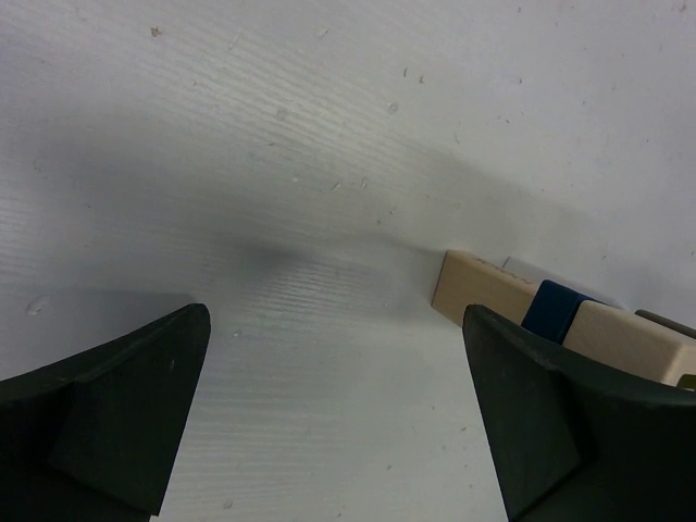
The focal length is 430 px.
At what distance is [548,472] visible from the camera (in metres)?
0.086

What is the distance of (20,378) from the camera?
0.270 feet

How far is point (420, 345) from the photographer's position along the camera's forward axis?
221mm

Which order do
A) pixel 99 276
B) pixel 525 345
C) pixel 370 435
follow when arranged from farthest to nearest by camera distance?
pixel 370 435 → pixel 99 276 → pixel 525 345

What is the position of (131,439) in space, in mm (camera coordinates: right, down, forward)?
(-53, 41, 98)

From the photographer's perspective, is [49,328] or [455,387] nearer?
[49,328]

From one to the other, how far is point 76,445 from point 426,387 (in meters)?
0.183

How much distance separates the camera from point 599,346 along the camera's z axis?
0.143 meters

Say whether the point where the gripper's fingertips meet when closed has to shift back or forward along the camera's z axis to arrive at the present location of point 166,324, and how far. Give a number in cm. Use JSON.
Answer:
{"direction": "back", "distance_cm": 2.9}

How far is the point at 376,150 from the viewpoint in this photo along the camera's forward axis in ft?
0.572

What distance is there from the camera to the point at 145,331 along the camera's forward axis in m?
0.114

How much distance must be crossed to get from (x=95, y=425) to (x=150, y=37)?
4.53 inches

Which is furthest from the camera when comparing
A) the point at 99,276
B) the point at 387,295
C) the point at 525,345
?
the point at 387,295

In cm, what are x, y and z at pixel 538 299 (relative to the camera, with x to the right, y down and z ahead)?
(6.9, 1.3, 15.9)

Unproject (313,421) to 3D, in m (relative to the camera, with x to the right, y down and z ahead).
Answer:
(-0.020, 0.077, 0.206)

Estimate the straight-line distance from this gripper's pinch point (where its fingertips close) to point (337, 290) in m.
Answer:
0.043

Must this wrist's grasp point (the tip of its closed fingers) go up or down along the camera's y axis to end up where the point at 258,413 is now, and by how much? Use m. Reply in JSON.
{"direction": "down", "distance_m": 0.043}

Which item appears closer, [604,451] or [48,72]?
[604,451]

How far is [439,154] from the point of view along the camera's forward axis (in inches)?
7.40

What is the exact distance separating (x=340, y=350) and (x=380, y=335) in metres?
0.021

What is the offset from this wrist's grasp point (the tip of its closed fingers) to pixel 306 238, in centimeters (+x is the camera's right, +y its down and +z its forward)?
(-1.2, -3.5, 2.7)

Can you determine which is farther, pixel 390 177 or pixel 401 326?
pixel 401 326

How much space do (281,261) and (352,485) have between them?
14.0 centimetres

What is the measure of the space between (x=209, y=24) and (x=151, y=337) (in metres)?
0.102

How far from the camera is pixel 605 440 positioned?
6.7cm

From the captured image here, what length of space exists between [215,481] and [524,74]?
0.771ft

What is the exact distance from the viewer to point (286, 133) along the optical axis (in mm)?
158
